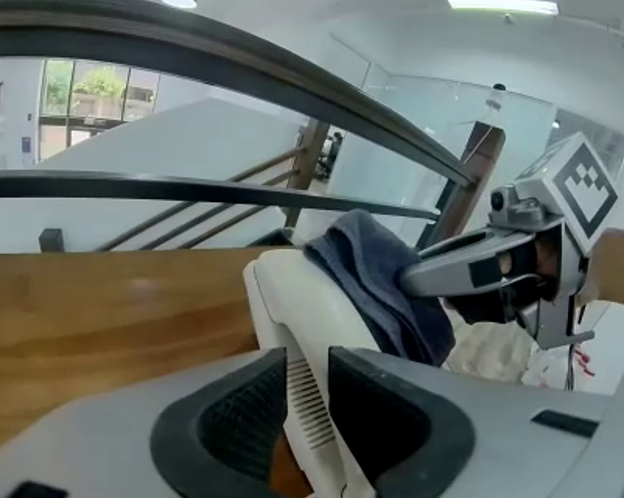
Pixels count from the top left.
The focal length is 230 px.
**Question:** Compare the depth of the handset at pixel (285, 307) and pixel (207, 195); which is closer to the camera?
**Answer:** handset at pixel (285, 307)

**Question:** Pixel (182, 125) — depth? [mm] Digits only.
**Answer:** 1607

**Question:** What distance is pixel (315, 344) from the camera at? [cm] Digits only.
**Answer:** 13.9

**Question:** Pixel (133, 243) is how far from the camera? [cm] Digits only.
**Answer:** 172.3

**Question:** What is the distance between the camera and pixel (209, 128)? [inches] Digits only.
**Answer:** 68.5

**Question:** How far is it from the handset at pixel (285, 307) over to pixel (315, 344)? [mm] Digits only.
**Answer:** 31

